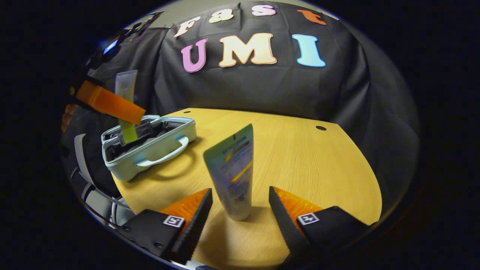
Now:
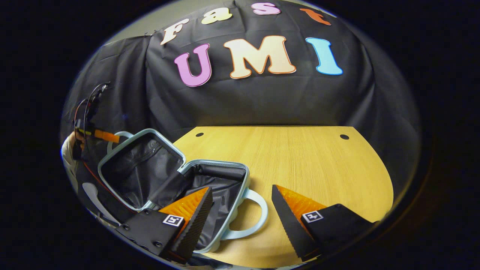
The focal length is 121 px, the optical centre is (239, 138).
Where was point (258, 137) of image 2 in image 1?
[229, 116]
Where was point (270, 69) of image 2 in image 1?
[252, 60]
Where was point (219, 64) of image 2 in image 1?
[213, 55]
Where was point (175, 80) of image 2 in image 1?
[178, 66]
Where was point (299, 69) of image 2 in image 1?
[280, 61]
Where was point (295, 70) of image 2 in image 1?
[276, 61]
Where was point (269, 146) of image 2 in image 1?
[232, 122]
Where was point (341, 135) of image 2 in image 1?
[317, 126]
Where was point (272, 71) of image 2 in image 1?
[254, 62]
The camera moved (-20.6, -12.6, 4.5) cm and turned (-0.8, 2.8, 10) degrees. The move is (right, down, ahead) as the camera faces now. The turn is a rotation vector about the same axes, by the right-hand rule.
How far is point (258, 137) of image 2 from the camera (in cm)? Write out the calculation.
Match in image 1: (229, 116)
Lens distortion: small
With the camera's turn undone = (229, 116) rotated by (0.8, -2.8, -10) degrees = (219, 117)
Shift in x = 219 - 258 = -39 px
Pixels from centre = 219 - 239 = -20 px
Depth = (focal length · move right - pixels from centre · move ahead) / shift = (121 · (-20.6) - (-20) · 4.5) / (-39) = (-2492.6 - (-90)) / (-39) = -2402.6 / (-39) = 61.6 cm
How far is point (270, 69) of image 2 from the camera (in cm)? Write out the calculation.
Match in image 1: (252, 60)
Lens distortion: too large to triangulate
Estimated depth ≈ 53.7 cm
